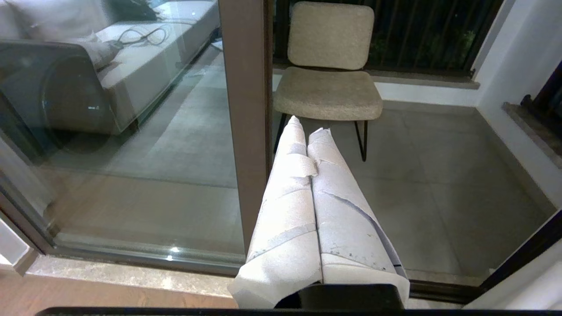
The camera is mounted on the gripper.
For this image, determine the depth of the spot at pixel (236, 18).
0.44 metres.
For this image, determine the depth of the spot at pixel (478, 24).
2.06 metres.
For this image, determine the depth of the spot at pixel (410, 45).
2.23 metres.
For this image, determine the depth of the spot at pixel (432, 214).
1.52 metres.
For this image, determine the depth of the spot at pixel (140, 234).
1.02 metres.
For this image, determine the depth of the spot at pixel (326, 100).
1.66 metres.
